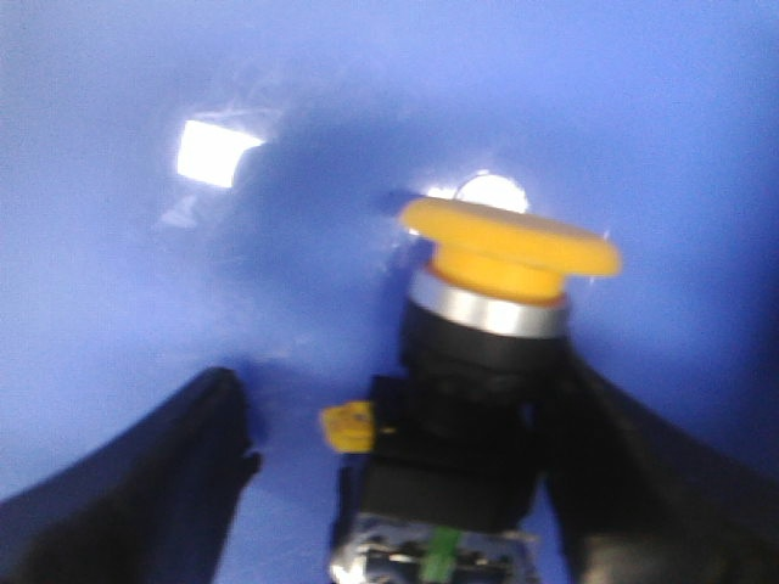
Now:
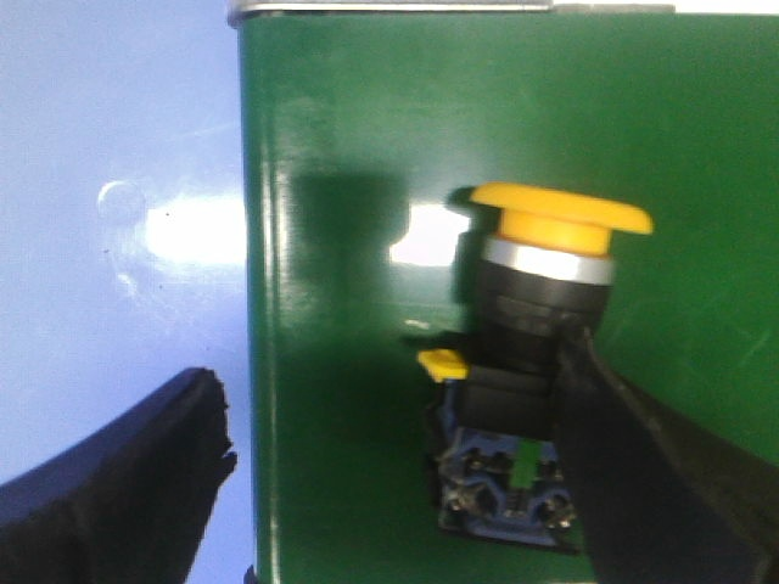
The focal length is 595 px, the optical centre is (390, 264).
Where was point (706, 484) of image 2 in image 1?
on the gripper
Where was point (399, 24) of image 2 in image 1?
out of view
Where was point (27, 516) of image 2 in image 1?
on the gripper
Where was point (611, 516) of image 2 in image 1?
on the gripper
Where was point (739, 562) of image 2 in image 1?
on the gripper
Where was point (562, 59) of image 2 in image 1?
out of view
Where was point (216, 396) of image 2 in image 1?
on the gripper
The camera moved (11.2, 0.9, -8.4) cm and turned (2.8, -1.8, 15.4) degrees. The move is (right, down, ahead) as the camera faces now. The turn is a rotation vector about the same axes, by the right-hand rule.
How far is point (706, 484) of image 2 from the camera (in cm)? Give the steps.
Match in image 1: it moves with the camera, so can't triangulate
Depth ≈ 7.2 cm
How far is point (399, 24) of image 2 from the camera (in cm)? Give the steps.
Match in image 1: out of view, so can't triangulate
Depth ≈ 14.6 cm
